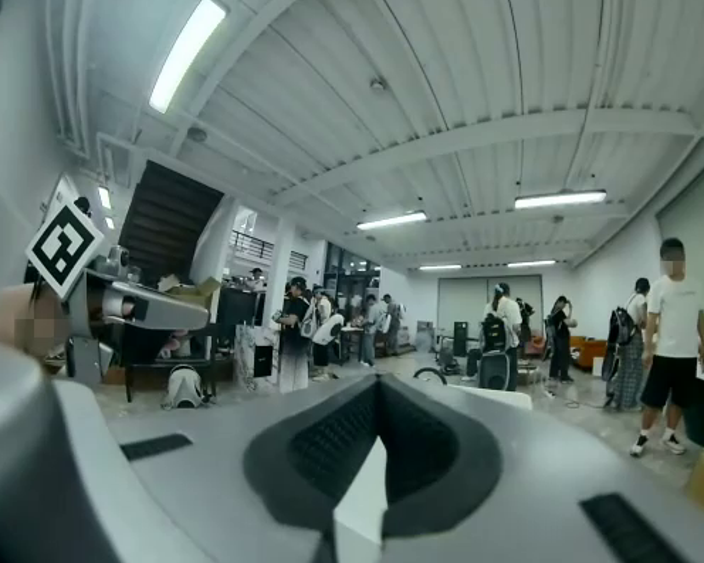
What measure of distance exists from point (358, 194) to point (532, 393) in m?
4.148

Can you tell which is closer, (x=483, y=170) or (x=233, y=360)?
(x=483, y=170)

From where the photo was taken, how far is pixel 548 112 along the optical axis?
3.440ft

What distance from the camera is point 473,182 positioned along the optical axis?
2349 mm

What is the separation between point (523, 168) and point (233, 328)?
14.657ft

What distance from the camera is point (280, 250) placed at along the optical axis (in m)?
3.632

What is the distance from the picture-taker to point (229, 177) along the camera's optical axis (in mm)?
2748

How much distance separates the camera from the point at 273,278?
11.752 feet

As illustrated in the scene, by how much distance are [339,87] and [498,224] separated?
11.221ft

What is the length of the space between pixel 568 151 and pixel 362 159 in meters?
2.359

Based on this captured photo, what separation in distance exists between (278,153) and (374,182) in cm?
129.4

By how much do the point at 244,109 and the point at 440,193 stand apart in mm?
2645

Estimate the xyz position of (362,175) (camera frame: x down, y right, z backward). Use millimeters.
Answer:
(-1234, 99, -2310)

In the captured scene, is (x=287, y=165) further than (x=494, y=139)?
Yes

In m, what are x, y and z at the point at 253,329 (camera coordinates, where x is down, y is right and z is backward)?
(0.622, -1.277, -2.677)

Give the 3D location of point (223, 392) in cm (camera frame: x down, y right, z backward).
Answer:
(136.5, -161.8, -237.0)

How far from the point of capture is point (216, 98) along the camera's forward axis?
1.518m

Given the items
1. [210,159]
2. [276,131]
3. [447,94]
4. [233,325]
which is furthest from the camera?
[233,325]

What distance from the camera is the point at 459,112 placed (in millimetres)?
1423

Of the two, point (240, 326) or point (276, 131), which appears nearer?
point (276, 131)

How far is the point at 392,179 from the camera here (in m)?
2.619

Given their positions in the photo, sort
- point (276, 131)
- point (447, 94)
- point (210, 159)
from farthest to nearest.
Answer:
point (210, 159), point (276, 131), point (447, 94)

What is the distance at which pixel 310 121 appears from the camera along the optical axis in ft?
5.987
